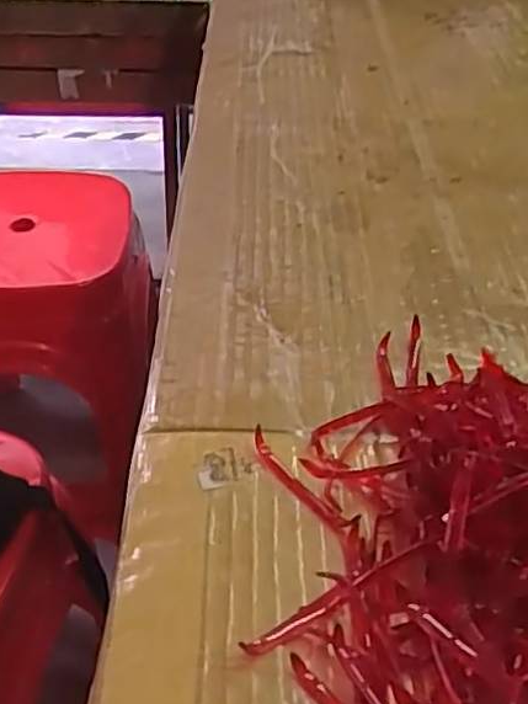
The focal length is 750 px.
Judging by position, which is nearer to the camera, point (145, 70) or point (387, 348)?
point (387, 348)

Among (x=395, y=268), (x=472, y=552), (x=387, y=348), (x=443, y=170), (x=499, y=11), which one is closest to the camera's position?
(x=472, y=552)

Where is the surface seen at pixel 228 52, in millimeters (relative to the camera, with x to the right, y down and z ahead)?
(-23, -193, 486)

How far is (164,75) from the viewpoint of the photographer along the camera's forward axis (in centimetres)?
99.9

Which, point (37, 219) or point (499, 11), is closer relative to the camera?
point (499, 11)

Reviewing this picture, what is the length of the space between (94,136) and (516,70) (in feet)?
5.254

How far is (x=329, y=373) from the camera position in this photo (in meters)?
0.268

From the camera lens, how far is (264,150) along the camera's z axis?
0.386m

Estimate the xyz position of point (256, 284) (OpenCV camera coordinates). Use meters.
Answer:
(-0.003, -0.027, 0.303)

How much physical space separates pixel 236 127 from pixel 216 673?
0.304 meters

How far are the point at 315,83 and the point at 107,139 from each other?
157.8 cm

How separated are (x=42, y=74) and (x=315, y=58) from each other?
690 mm

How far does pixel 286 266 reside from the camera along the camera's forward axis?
312 mm

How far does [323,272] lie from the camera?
0.311m

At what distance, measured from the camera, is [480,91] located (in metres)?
0.445

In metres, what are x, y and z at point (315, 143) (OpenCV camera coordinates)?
(0.026, -0.106, 0.388)

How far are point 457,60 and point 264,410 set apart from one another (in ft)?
1.065

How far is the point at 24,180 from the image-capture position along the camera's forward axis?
99.0 centimetres

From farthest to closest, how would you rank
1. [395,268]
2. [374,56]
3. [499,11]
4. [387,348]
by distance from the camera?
[499,11] > [374,56] > [395,268] > [387,348]

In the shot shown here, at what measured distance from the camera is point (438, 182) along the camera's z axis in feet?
1.201

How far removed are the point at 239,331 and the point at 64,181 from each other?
78.0 centimetres

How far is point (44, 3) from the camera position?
3.214 feet
